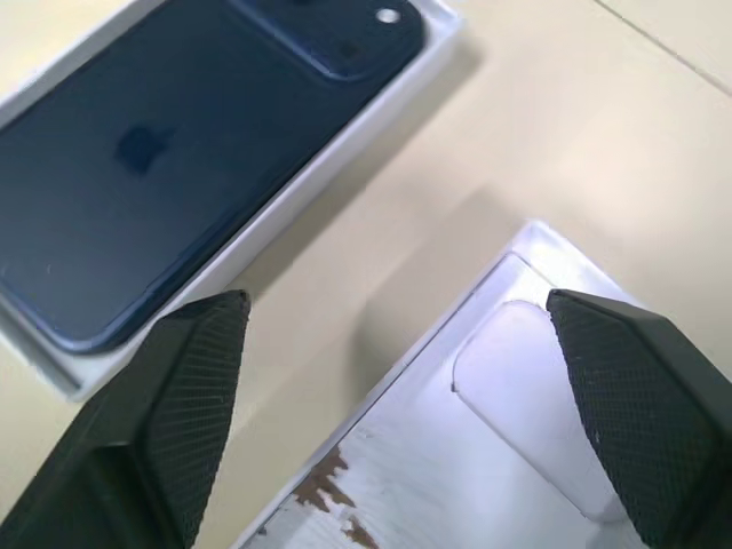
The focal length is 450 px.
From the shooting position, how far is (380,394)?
13.2 cm

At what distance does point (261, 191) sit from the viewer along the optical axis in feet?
0.431

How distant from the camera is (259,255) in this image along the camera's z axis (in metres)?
0.145

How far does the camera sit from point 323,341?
0.458 feet

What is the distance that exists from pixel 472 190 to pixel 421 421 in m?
0.078

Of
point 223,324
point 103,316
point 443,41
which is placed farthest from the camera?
point 443,41

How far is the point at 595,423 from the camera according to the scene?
83 mm

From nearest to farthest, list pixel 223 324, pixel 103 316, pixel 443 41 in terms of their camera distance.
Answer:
pixel 223 324 → pixel 103 316 → pixel 443 41

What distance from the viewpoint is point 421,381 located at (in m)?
0.133

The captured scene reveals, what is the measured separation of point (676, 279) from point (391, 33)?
12.5cm

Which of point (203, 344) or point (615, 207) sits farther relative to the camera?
point (615, 207)

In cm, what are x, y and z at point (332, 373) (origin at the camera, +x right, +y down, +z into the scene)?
(-0.8, 3.0, 13.6)

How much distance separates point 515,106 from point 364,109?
0.207 feet

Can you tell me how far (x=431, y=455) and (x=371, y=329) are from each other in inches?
1.58

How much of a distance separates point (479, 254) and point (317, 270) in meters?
0.053

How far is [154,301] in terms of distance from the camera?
0.398 ft

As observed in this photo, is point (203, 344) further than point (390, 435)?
No

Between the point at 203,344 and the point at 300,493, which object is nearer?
the point at 203,344

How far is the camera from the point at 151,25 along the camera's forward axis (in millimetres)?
148

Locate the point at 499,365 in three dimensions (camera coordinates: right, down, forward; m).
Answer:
(0.042, 0.027, 0.134)

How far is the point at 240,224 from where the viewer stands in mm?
130

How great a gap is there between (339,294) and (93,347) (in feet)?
0.229

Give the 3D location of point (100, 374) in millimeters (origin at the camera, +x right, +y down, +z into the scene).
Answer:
(-69, 27, 120)
